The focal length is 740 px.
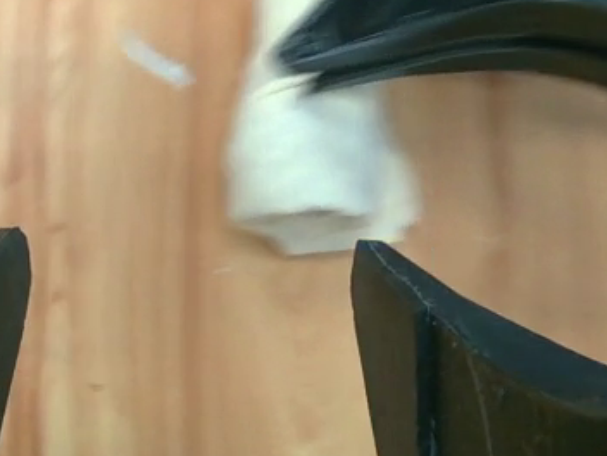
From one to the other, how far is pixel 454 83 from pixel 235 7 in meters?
0.104

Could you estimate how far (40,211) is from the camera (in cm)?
26.2

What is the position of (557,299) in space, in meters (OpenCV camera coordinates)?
(0.111, 0.031, 0.346)

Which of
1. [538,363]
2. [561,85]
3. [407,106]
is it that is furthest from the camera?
[561,85]

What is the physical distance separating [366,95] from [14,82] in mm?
131

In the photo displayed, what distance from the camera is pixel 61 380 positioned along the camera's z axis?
10.33 inches

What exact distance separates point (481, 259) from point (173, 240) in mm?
136

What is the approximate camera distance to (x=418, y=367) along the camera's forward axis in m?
0.103

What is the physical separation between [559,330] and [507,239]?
4.7 cm

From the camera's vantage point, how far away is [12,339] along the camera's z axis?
137mm

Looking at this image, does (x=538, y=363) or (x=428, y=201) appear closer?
(x=538, y=363)

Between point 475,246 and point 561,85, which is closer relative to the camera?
point 475,246

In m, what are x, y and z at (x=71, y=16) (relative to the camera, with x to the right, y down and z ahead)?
(-0.089, -0.081, 0.270)

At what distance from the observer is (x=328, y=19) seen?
0.844 feet

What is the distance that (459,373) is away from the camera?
0.283 feet

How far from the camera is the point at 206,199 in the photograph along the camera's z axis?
28.7 cm

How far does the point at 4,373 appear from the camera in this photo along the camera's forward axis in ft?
0.429

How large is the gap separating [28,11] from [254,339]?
15.2 centimetres

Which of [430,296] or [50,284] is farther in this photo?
[50,284]

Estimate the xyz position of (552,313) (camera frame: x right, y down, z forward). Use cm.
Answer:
(10.8, 3.7, 34.4)

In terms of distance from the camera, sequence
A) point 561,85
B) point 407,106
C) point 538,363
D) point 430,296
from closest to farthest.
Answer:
point 538,363
point 430,296
point 407,106
point 561,85

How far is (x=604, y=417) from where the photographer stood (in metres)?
0.060

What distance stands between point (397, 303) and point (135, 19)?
0.206m
